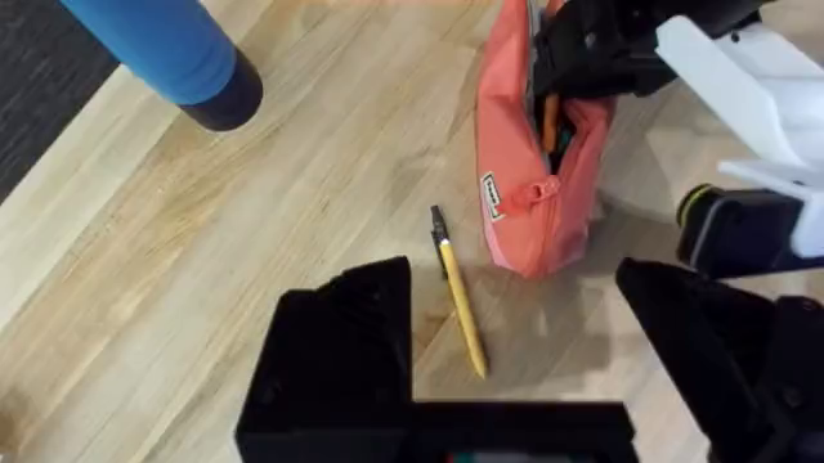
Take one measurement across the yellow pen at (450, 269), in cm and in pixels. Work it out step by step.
True span: about 14.7 cm
Edges: (432, 208), (483, 377)
Span in pixels = sqrt((483 - 432)^2 + (377 - 208)^2) = 177 px
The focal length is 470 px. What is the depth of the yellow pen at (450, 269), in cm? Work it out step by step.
Depth = focal length * true span / span in pixels = 470 * 14.7 / 177 = 39.0 cm
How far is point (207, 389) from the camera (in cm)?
40.1
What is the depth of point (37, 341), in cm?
42.2
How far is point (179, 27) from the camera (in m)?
0.323
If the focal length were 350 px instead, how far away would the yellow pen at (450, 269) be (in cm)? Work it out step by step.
Depth = focal length * true span / span in pixels = 350 * 14.7 / 177 = 29.1 cm
